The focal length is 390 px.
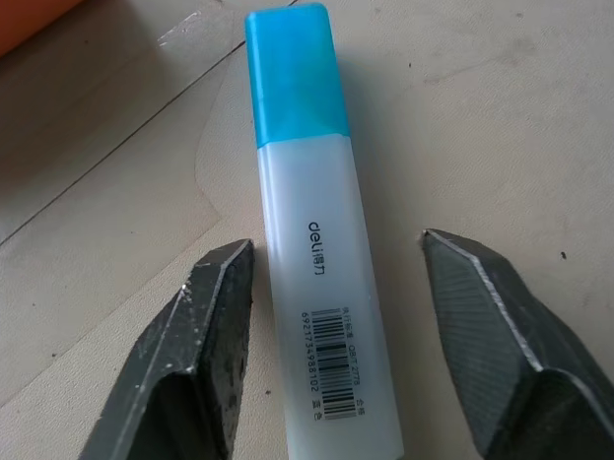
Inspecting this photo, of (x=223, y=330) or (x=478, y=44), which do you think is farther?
(x=478, y=44)

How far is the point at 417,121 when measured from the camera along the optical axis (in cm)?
11.8

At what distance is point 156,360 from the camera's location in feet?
0.202

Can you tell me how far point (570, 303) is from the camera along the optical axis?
9.9 cm

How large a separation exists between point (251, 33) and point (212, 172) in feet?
0.131

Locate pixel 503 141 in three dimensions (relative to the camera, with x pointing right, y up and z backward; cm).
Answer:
(5.8, 2.6, -11.5)

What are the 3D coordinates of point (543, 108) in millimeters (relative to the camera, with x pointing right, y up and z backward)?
(72, 37, -117)

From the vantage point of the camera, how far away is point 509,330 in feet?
0.204

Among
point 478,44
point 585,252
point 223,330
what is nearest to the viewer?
point 223,330

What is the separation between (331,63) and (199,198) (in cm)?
5.3

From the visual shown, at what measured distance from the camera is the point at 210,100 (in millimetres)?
124

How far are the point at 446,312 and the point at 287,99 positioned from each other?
0.064 metres

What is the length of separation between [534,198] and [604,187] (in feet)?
0.064

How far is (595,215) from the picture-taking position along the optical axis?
0.106m

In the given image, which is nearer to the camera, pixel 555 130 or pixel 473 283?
pixel 473 283

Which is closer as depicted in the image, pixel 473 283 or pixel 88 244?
pixel 473 283

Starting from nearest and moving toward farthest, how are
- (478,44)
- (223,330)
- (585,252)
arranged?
(223,330) → (585,252) → (478,44)

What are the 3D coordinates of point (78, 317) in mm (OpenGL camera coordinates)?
(-63, -24, -106)

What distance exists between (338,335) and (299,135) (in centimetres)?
4.9

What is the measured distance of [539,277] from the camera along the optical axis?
0.102 meters

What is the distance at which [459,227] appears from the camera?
0.107 meters

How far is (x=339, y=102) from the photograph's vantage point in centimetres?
10.0

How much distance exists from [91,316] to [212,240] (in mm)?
39
